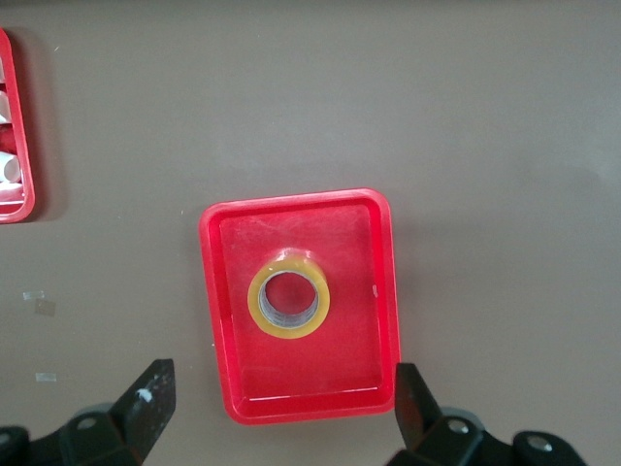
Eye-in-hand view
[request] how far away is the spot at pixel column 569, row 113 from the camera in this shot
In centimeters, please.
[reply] about 52.8 cm
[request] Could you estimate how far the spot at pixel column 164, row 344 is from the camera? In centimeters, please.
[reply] about 57.5 cm
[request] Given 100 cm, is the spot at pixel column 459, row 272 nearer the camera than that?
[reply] yes
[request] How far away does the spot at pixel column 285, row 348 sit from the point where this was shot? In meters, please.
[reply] about 0.575 m
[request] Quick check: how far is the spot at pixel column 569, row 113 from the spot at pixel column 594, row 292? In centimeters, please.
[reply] about 26.9 cm
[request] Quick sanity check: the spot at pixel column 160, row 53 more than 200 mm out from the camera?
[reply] yes
